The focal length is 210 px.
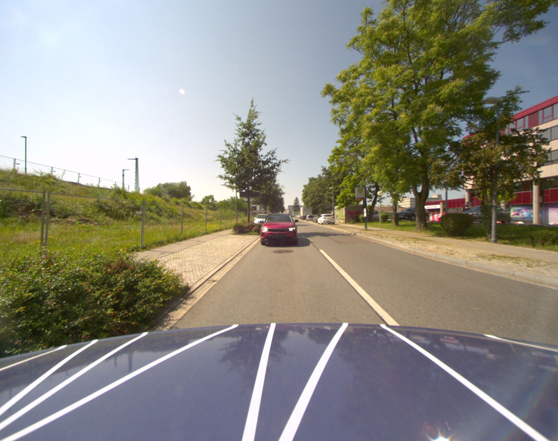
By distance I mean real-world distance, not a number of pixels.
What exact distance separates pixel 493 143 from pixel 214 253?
12.7 meters

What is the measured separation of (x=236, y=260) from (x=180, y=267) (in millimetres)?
1893

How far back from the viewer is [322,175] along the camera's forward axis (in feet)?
154

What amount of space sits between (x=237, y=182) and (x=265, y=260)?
9.18 m

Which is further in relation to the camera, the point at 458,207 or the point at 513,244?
the point at 458,207

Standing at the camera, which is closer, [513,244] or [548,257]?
[548,257]

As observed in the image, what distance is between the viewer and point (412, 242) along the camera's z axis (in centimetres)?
1092

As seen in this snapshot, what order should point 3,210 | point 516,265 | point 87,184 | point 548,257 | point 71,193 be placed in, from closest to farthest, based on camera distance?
point 516,265
point 548,257
point 3,210
point 71,193
point 87,184

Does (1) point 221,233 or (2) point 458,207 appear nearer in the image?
(1) point 221,233

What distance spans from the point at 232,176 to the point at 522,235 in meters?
16.2

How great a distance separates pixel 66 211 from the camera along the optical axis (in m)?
15.5

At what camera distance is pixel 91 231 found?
1253cm

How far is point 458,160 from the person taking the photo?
9.88 metres

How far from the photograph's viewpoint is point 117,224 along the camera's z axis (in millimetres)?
17721

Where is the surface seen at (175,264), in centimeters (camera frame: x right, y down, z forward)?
(-336, 142, 683)

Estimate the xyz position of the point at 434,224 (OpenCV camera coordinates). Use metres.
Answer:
(13.08, 0.30, 18.38)

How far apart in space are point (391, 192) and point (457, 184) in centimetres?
878

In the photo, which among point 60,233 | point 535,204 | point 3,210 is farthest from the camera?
point 535,204

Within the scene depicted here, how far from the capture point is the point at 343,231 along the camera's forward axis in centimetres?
1763

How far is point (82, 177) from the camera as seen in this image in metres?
28.2

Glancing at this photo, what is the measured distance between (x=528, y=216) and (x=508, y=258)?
149ft

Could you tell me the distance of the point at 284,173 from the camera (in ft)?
61.9

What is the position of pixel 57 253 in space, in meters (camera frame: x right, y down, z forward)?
(-7.25, 1.08, 6.80)
